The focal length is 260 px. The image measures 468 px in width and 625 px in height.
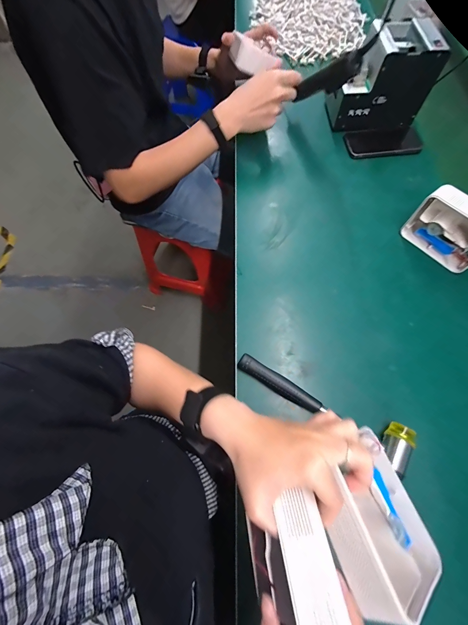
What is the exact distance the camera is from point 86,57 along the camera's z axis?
1.375 ft

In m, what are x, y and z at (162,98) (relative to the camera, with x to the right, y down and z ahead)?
(-0.159, -0.474, 0.583)

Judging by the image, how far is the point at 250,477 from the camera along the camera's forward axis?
23.1cm

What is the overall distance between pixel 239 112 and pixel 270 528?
0.64 metres

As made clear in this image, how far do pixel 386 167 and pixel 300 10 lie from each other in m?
0.66

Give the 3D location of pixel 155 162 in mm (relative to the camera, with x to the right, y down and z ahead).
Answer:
(-158, -301, 527)

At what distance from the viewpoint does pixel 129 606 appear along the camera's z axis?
0.14m

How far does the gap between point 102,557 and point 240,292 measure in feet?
2.22

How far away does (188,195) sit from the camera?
75.7 cm

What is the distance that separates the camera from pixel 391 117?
60.2 centimetres

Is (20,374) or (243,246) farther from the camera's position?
(243,246)

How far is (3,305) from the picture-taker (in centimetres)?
126.9

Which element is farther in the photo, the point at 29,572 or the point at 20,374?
the point at 20,374

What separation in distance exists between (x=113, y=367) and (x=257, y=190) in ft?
1.82

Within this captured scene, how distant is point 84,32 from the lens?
0.40m

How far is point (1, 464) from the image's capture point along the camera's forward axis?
0.453ft

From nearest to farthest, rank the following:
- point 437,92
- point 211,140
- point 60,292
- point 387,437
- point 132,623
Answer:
point 132,623, point 387,437, point 211,140, point 437,92, point 60,292

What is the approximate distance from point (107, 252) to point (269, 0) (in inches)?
45.47

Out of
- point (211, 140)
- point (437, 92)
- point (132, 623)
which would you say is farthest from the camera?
point (437, 92)

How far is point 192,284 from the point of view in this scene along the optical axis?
111.3 cm

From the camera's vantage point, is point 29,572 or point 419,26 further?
point 419,26

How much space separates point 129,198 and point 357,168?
1.756ft

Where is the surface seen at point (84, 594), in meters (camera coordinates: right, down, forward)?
(-0.075, 0.141, 0.131)
